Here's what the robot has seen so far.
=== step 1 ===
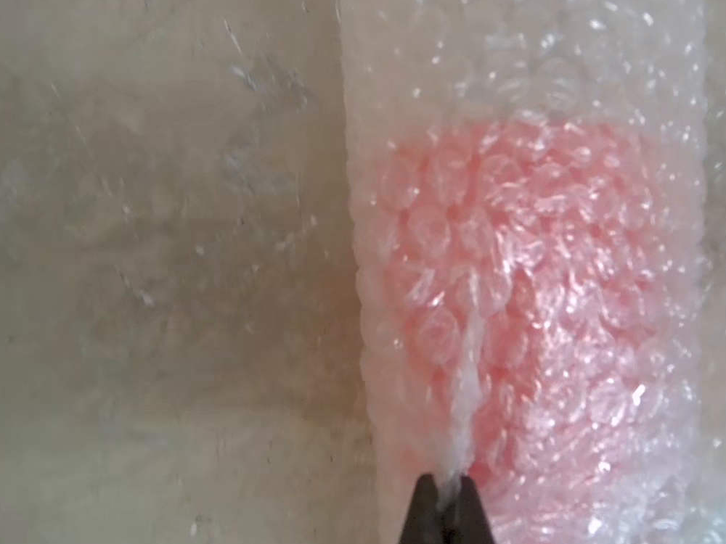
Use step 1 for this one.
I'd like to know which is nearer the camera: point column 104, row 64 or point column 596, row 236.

point column 596, row 236

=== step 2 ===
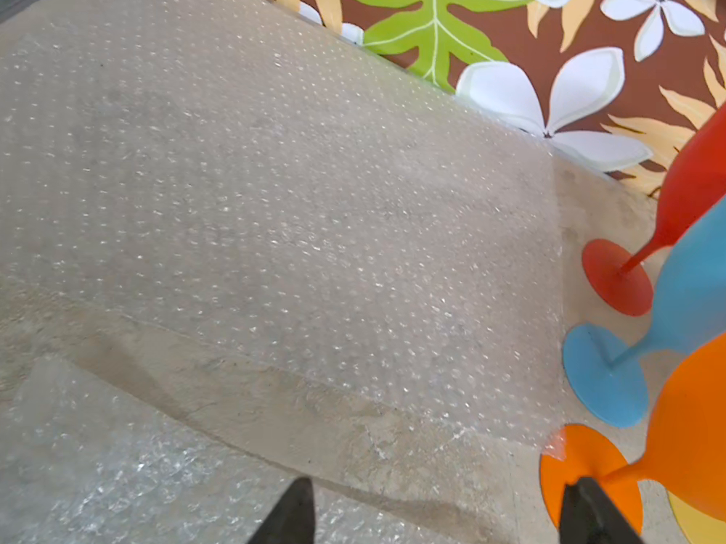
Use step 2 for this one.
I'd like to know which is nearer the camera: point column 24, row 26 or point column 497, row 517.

point column 497, row 517

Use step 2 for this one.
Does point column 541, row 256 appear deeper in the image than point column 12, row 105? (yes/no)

yes

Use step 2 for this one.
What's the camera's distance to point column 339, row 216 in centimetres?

about 34.9 centimetres

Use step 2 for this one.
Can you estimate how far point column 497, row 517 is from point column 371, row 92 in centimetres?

about 32.8 centimetres

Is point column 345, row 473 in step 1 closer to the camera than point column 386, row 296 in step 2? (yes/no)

yes

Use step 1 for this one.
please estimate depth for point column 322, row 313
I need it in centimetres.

about 19.8 centimetres

